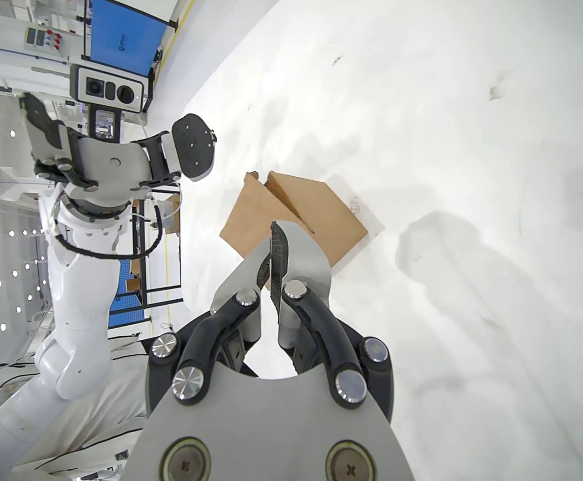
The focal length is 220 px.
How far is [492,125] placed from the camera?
0.14 m

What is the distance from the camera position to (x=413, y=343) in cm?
18.0

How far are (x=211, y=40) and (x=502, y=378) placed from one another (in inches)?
99.59

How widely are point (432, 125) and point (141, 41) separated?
12.731 feet

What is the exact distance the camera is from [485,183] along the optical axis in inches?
5.51

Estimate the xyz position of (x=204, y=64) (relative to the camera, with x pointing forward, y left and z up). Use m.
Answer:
(1.921, 0.662, 1.518)

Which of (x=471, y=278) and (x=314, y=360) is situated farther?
(x=471, y=278)

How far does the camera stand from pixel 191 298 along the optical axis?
0.61 meters

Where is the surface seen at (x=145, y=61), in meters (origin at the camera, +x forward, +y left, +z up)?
(2.943, 1.855, 2.408)

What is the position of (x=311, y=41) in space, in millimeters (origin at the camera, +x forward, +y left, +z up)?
(256, -42, 235)

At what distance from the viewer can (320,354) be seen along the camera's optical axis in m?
0.07

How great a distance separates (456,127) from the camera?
0.15m

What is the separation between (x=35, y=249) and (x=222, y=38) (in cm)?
502.4

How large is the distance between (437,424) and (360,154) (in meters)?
0.25

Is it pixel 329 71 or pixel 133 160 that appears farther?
pixel 329 71

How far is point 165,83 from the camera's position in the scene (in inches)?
110.95

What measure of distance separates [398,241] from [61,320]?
0.46 metres

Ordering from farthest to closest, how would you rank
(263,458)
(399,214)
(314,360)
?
(399,214) → (314,360) → (263,458)

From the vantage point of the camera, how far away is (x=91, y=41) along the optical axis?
2515mm

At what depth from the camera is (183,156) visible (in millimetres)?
206

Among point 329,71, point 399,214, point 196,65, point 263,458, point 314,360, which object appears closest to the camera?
point 263,458

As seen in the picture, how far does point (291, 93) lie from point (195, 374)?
324 millimetres

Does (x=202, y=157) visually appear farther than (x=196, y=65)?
No
